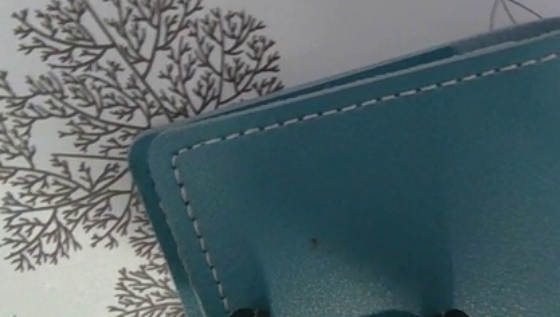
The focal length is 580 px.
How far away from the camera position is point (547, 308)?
9.7 cm

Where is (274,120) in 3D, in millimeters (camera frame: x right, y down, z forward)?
(-1, -6, 92)

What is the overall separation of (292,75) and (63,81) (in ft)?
0.124

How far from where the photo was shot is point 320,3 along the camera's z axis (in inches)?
3.78

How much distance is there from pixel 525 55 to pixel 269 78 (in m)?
0.042

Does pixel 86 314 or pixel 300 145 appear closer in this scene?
pixel 300 145

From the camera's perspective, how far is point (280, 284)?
0.324 feet

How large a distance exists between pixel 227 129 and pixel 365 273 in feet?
0.108

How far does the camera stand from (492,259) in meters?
0.095

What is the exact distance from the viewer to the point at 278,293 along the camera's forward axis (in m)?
0.099

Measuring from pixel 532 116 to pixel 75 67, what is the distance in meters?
0.075

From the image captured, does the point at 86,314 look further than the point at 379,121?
Yes

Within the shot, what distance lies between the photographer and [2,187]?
0.346ft

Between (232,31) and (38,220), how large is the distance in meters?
0.048

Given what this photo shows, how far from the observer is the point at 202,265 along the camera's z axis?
9.9 centimetres

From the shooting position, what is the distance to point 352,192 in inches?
3.69

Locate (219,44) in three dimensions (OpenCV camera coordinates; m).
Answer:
(-0.010, -0.019, 0.098)

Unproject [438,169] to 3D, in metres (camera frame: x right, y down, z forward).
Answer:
(0.026, 0.002, 0.092)

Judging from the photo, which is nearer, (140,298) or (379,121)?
(379,121)

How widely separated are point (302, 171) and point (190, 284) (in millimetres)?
28

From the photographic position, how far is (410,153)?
91mm
